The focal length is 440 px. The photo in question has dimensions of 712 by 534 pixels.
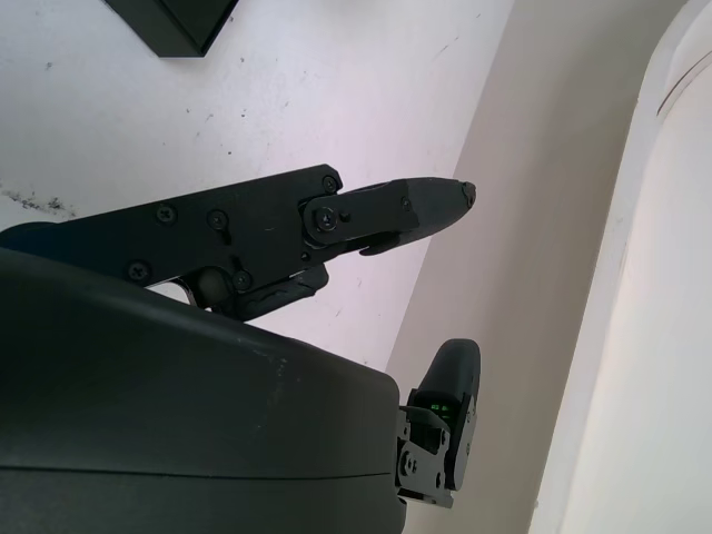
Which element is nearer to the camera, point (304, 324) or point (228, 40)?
point (228, 40)

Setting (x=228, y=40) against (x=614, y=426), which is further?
(x=614, y=426)

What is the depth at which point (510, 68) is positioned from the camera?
2.382 feet

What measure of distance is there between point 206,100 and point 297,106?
0.294ft

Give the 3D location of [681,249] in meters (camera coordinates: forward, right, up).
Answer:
(0.650, 0.475, 0.028)

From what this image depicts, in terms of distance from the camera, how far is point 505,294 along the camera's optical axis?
687 mm

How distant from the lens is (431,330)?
2.193ft

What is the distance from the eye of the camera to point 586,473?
61.9cm

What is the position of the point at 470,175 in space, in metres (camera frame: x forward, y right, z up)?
(0.703, 0.168, 0.150)

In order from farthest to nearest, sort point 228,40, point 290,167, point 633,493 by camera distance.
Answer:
point 633,493 → point 290,167 → point 228,40

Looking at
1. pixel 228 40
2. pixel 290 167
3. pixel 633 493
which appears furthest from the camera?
pixel 633 493

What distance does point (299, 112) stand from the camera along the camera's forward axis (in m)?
0.350

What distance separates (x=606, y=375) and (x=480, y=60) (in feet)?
1.675

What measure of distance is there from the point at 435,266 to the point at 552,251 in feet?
0.624

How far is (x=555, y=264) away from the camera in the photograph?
27.04 inches

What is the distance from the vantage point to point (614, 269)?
1.929ft

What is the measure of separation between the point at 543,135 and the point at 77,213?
0.694 metres

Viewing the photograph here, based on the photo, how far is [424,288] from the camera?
0.672m

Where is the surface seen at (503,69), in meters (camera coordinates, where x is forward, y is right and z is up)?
(0.725, 0.230, 0.332)

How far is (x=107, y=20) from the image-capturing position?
0.212 metres

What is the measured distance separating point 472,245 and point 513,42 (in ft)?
1.156

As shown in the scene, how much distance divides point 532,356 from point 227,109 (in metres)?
0.564

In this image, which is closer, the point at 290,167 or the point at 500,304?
the point at 290,167
